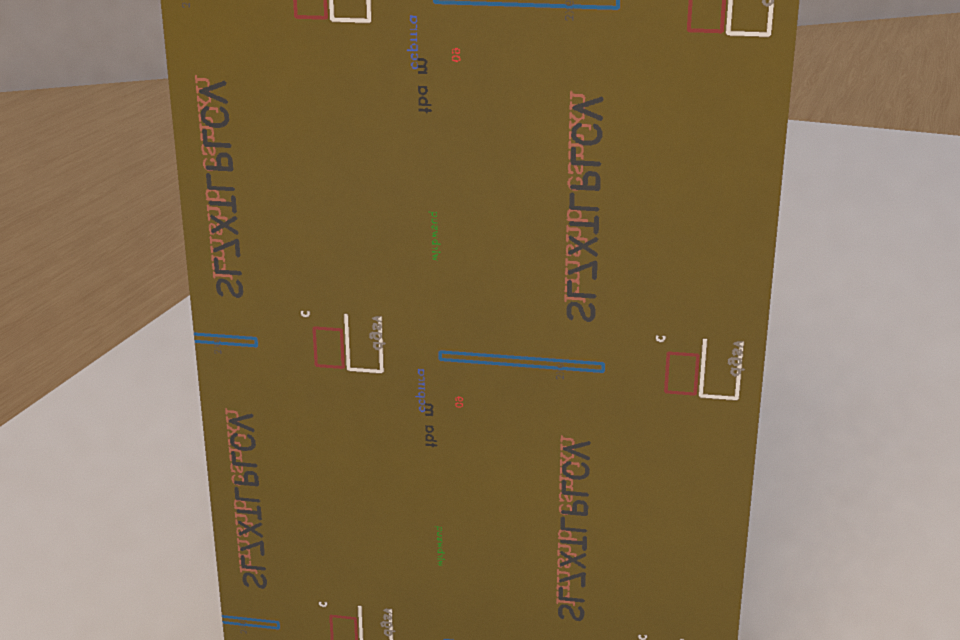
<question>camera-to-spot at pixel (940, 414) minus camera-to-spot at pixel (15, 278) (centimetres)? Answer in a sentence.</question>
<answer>My estimate is -166.0 cm.</answer>
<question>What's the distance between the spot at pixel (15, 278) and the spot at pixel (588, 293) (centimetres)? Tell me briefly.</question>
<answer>199.0 cm or so.</answer>
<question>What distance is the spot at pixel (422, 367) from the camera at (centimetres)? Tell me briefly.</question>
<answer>Estimated at 22.4 cm.</answer>
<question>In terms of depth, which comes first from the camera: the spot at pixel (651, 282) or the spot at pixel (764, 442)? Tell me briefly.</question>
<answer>Going with the spot at pixel (651, 282).</answer>
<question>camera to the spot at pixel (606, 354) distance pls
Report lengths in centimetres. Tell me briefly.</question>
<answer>About 21.7 cm from the camera.</answer>
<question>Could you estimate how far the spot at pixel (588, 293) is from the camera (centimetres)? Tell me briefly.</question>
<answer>Close to 21.3 cm.</answer>
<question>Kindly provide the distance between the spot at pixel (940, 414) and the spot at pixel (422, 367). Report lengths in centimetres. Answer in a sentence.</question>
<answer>The distance is about 23.2 cm.</answer>
